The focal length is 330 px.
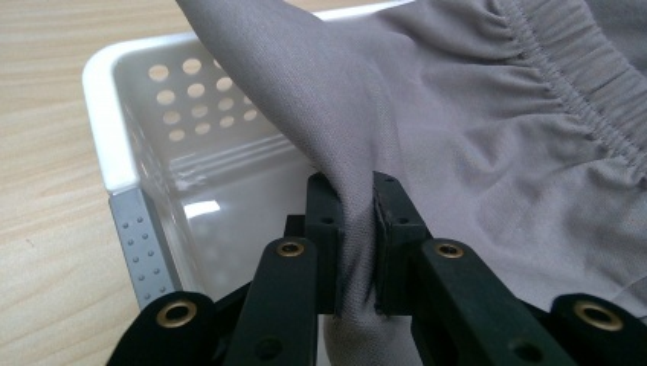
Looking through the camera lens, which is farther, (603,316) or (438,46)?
(438,46)

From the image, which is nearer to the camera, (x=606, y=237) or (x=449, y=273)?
(x=449, y=273)

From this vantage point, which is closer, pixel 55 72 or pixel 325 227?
pixel 325 227

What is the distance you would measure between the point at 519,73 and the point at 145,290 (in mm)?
202

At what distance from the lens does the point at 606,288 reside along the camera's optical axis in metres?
0.166

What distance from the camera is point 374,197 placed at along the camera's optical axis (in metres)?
0.097

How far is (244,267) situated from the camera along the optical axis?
7.33 inches

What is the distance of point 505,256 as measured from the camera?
16.3 cm

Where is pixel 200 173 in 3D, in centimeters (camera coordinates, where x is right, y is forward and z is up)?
(-7.6, 20.4, 0.6)

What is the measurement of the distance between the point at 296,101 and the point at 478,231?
12.3cm

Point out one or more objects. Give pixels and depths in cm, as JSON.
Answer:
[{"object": "white basket", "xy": [122, 145], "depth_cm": 11.6}, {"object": "grey cloth", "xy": [490, 153], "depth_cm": 17.9}]

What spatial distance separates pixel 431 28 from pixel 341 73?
0.320ft

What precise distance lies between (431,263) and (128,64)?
141mm

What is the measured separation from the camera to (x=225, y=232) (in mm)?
192

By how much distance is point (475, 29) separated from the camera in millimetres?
182

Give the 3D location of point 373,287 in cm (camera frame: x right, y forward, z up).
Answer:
(1.3, 8.8, -2.8)

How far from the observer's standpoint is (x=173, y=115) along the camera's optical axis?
174 mm

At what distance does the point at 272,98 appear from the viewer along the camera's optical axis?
0.091m
